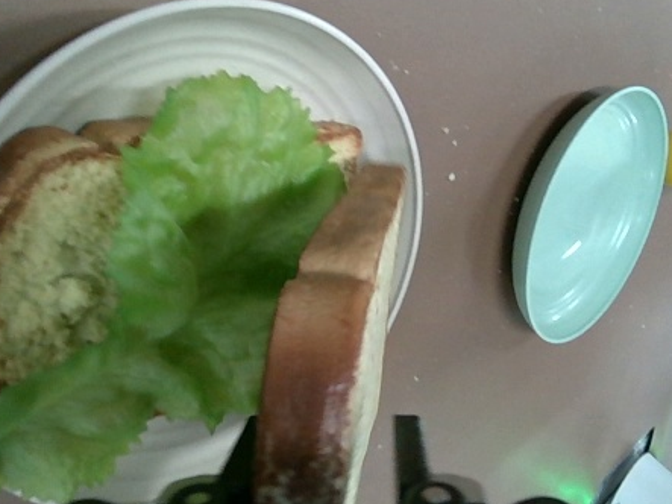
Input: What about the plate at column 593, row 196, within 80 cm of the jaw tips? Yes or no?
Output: Yes.
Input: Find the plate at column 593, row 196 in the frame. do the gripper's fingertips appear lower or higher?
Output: Lower.
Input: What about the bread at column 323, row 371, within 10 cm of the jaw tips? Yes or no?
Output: Yes.
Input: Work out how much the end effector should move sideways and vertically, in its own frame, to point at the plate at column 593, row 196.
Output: Right 18.5 cm, then up 6.0 cm.
